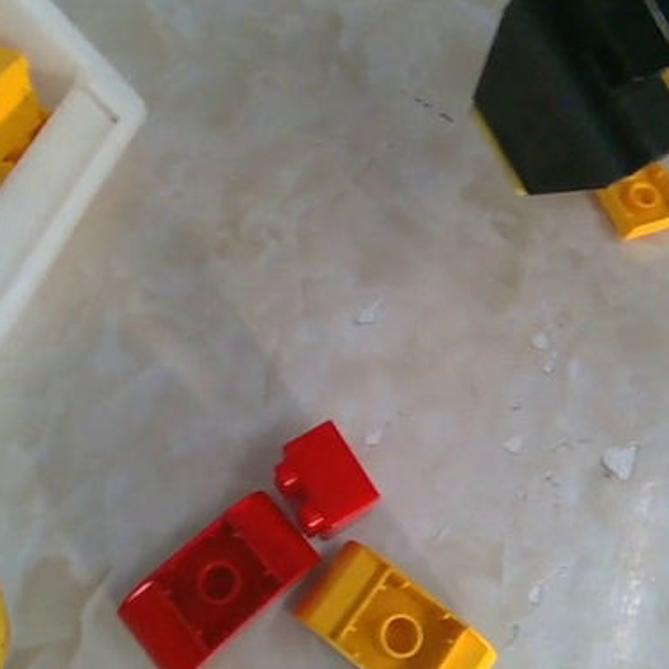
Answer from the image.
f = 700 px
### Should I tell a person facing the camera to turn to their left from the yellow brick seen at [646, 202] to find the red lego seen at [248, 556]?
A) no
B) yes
A) no

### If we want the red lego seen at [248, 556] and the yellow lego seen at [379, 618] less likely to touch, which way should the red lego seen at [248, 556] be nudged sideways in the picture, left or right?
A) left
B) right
A) left

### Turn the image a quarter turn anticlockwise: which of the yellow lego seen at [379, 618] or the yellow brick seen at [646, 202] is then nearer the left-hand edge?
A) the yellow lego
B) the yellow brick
B) the yellow brick

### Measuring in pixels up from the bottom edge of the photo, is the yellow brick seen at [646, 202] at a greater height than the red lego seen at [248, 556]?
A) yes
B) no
A) yes

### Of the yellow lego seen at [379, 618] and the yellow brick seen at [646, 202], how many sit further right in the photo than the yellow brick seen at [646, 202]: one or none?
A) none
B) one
A) none

